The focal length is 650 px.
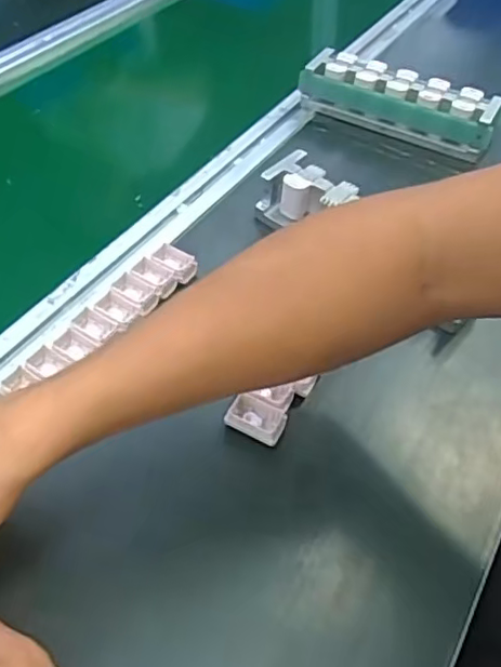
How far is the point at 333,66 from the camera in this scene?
2.125 ft

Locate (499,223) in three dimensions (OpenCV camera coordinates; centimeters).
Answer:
(10.6, -4.8, 28.3)

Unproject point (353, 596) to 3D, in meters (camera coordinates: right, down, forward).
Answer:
(0.053, 0.137, 0.372)

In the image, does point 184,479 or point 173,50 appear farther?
point 173,50

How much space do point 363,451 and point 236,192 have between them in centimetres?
24.5

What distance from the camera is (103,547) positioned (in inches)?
14.60

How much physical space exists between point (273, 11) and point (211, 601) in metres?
1.218

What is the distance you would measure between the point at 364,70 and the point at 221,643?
1.739 ft

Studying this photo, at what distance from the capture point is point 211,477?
40.5 cm

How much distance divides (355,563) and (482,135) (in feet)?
1.371

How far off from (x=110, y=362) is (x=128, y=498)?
12.4 centimetres

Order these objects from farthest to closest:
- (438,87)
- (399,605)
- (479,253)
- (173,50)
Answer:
1. (173,50)
2. (438,87)
3. (399,605)
4. (479,253)

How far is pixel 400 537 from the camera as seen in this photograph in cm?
39.6

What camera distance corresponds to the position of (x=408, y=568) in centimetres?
38.4

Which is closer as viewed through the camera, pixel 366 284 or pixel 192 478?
pixel 366 284

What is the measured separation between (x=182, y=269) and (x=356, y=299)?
0.215 m

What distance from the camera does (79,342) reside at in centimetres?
45.3

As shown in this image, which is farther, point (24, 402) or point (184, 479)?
point (184, 479)

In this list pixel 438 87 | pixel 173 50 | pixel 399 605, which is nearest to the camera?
pixel 399 605

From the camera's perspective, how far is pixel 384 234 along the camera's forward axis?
30.3cm

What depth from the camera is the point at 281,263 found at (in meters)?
0.305

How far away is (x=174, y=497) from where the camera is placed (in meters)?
0.394

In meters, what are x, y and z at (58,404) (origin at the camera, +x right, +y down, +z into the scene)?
(-0.086, 0.031, 0.294)
